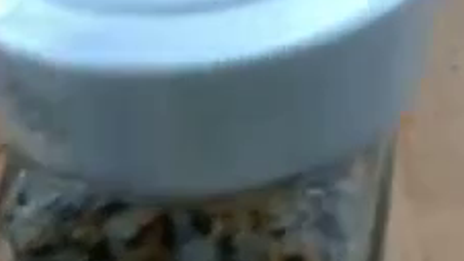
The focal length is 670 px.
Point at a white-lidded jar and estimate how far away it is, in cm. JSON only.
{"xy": [189, 185], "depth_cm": 6.2}
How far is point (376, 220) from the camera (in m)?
0.072
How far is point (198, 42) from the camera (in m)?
0.055
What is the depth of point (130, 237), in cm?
7.2
